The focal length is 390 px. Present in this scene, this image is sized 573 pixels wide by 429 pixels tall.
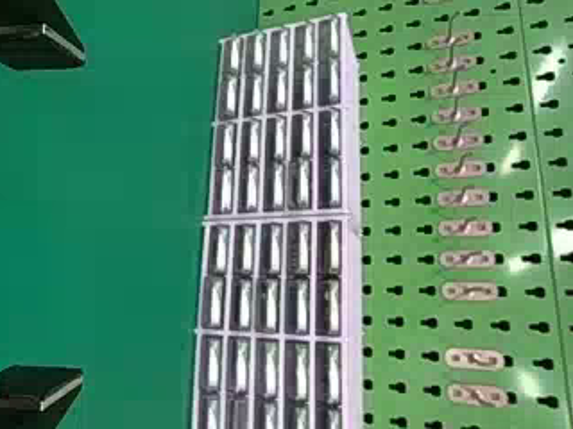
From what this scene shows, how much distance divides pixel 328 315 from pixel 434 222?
0.258m

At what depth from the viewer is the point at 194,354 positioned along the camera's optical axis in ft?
1.794

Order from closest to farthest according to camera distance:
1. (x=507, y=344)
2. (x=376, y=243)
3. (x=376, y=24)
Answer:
(x=507, y=344) → (x=376, y=243) → (x=376, y=24)

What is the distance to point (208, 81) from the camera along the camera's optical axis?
637mm

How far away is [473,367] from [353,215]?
28.4 cm

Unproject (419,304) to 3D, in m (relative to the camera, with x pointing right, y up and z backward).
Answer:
(0.210, -0.143, -0.614)

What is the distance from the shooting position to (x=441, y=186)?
0.648m

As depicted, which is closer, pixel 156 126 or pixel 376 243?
pixel 156 126

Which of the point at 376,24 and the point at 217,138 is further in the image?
the point at 376,24

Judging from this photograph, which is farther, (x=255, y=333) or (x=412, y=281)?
(x=412, y=281)

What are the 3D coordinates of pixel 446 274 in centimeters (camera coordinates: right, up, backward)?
(25.2, -9.5, -61.3)

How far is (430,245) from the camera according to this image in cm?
63.1

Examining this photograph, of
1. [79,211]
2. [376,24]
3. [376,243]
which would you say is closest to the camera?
[79,211]

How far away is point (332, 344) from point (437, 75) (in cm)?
50.6

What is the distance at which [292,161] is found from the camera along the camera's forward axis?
0.575 metres

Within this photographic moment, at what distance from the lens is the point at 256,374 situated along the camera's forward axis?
51.1 cm

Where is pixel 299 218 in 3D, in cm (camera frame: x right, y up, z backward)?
(1.8, -0.6, -54.6)

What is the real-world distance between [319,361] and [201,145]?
14.23 inches

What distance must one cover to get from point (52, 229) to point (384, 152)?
0.534 metres

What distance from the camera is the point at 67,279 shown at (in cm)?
35.6

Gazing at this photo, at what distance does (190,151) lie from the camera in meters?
0.575

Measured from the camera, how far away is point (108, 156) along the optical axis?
418mm

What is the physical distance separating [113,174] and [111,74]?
0.378ft
